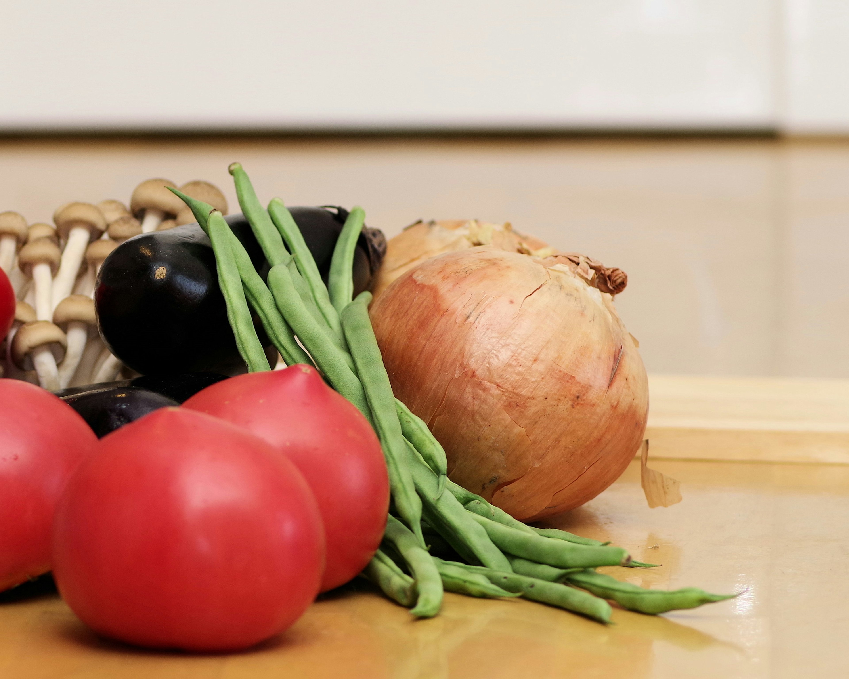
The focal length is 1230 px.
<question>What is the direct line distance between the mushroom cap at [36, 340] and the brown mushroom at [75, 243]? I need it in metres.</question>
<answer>0.070</answer>
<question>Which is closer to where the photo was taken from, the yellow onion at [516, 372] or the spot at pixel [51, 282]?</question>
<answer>yellow onion at [516, 372]</answer>
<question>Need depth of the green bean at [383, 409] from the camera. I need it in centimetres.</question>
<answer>35.5</answer>
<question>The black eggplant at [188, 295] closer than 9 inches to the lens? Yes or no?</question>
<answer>no</answer>
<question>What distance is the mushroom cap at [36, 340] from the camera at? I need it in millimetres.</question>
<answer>463</answer>
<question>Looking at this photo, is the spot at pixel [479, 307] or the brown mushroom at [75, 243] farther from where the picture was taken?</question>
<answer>brown mushroom at [75, 243]</answer>
